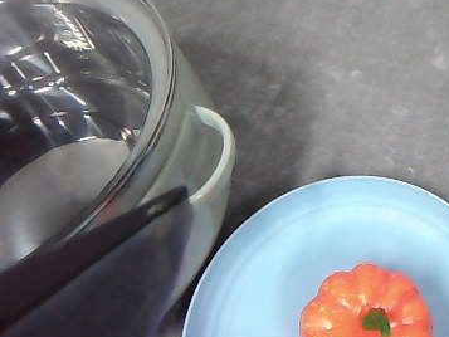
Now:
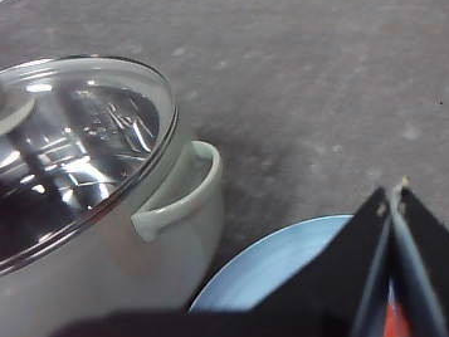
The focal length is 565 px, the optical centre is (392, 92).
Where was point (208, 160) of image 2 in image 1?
[214, 129]
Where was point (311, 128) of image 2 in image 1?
[324, 45]
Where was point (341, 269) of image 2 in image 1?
on the gripper
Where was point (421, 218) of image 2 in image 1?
on the gripper
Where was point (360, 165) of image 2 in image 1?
[382, 99]
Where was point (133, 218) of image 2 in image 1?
hidden
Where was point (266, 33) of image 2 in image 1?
out of view
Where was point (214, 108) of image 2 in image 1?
[209, 6]
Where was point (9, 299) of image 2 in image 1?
out of view
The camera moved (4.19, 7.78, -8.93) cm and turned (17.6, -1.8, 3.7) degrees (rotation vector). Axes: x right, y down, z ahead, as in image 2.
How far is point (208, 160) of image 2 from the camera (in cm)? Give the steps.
Match in image 1: (214, 129)
Lens distortion: small
With the camera's turn undone = (214, 129) rotated by (-17.6, 1.8, -3.7) degrees = (230, 323)
Shift in y = 323 − 160 = 163 px
Pixels from centre = 323 − 92 = 231 px
Depth = (focal length × move down − pixels from centre × move ahead) / shift = (565 × 7.78 − 231 × (-8.93)) / 163 = (4395.7 − (-2062.83)) / 163 = 6458.53 / 163 = 39.6 cm
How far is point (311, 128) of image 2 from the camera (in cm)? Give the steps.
Match in image 1: (324, 45)
Lens distortion: small
With the camera's turn undone = (324, 45) rotated by (-17.6, 1.8, -3.7) degrees = (343, 225)
Shift in y = 225 − 128 = 97 px
Pixels from centre = 225 − 92 = 133 px
Depth = (focal length × move down − pixels from centre × move ahead) / shift = (565 × 7.78 − 133 × (-8.93)) / 97 = (4395.7 − (-1187.69)) / 97 = 5583.39 / 97 = 57.6 cm
